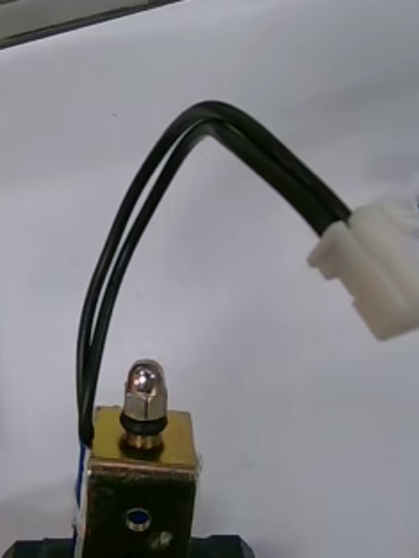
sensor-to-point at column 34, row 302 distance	5.3 in
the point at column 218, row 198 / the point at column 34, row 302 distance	1.6 in
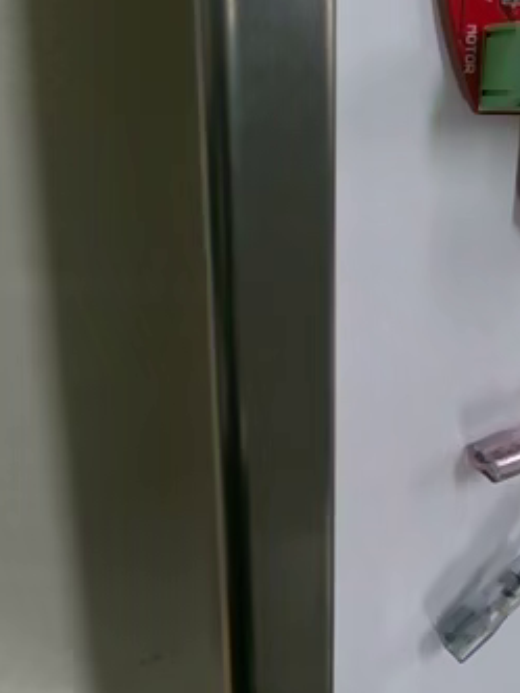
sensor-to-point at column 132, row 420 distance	4.1 in
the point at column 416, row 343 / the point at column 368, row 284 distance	0.5 in
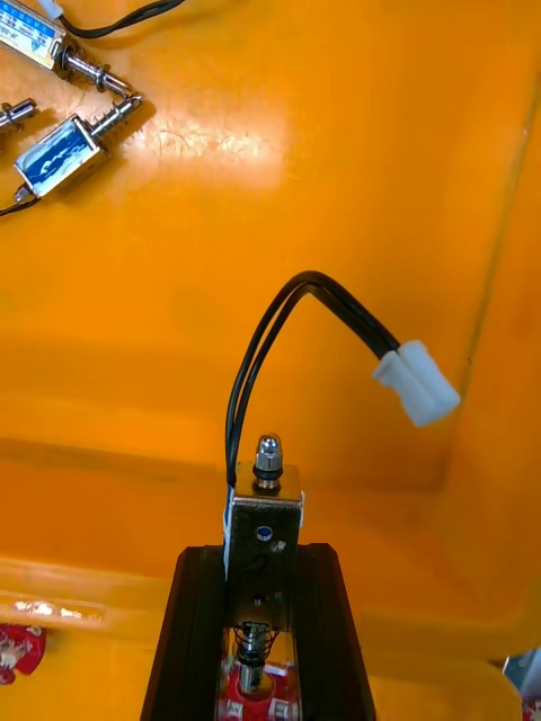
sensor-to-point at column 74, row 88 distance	6.5 in
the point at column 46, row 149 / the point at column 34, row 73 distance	1.3 in
